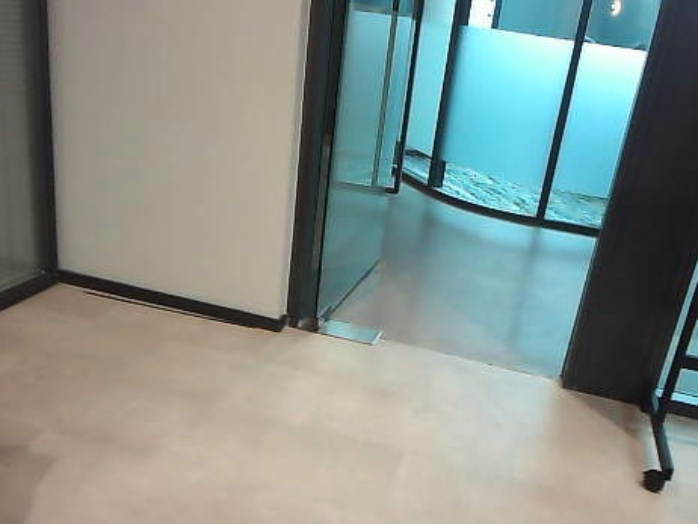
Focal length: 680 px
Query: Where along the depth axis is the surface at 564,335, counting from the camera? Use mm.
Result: The surface at 564,335 sits about 2871mm away.
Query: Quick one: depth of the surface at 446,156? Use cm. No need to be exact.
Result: 323cm.
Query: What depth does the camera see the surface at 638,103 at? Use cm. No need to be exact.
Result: Roughly 208cm.
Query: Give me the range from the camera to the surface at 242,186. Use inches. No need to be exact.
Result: Approximately 99in.
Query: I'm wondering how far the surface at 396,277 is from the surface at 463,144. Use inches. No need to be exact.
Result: Approximately 28in.
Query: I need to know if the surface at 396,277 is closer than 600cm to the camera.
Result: Yes
